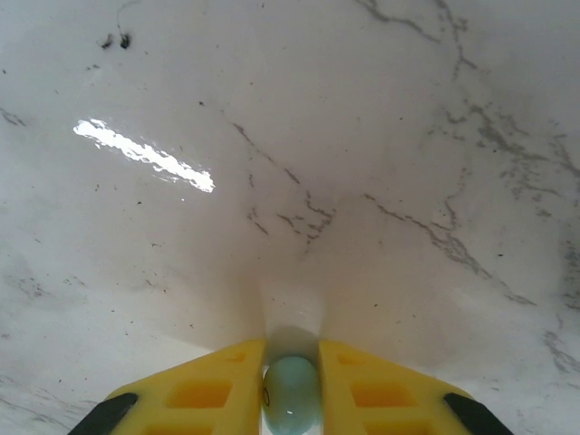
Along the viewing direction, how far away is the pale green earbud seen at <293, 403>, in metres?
0.08
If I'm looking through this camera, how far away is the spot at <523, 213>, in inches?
3
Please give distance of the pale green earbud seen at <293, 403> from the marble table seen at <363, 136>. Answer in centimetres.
6
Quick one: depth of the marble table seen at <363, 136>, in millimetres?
63
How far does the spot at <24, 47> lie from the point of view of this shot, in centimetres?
6
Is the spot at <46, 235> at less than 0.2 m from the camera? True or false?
True.
